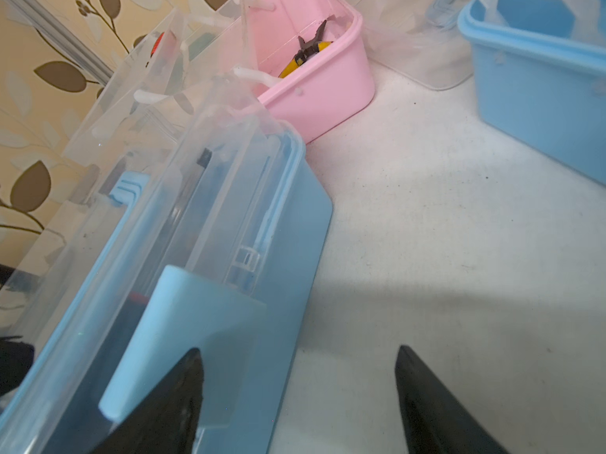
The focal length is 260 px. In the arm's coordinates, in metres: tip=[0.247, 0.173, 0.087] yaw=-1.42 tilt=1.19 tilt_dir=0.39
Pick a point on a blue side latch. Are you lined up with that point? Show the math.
Blue side latch: at (191, 310)
Where the gripper would land, going straight down: (361, 391)
Gap right in the picture ≈ -0.025 m
Gap up in the picture ≈ 0.014 m
Picture right, in the arm's axes = (cos(yaw), sin(yaw)) = (cos(-1.42), sin(-1.42)) = (0.150, -0.989)
Picture up, in the arm's axes = (-sin(yaw), cos(yaw)) = (0.989, 0.150)
Move = gap right · picture right + gap up · picture up = -0.025 · (0.150, -0.989) + 0.014 · (0.989, 0.150) = (0.010, 0.027) m
New position = tip + move = (0.247, 0.173) + (0.010, 0.027) = (0.257, 0.200) m
Length of the move = √(0.010² + 0.027²) = 0.029 m
Lined up (within 0.02 m)? 0.029 ≥ 0.02, so no
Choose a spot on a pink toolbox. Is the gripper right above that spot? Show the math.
Pink toolbox: at (334, 81)
Where the gripper would land, going straight down: (361, 391)
Gap right in the picture ≈ 0.026 m (measured parallel to the ground, though from here the point appears left of the landing spot)
Gap up in the picture ≈ 0.212 m
Picture right, in the arm's axes = (cos(yaw), sin(yaw)) = (cos(-1.42), sin(-1.42)) = (0.150, -0.989)
Picture up, in the arm's axes = (-sin(yaw), cos(yaw)) = (0.989, 0.150)
Move = gap right · picture right + gap up · picture up = 0.026 · (0.150, -0.989) + 0.212 · (0.989, 0.150) = (0.214, 0.006) m
New position = tip + move = (0.247, 0.173) + (0.214, 0.006) = (0.461, 0.179) m
Length of the move = √(0.214² + 0.006²) = 0.214 m
Lined up (within 0.02 m)? 0.214 ≥ 0.02, so no
